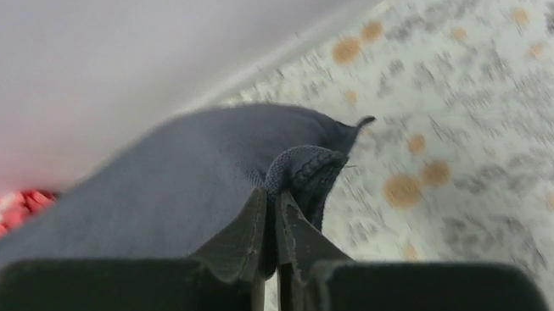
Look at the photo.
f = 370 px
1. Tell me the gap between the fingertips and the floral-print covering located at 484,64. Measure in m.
0.344
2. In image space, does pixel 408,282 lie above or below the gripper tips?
below
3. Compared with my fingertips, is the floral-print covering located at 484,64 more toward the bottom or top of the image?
top
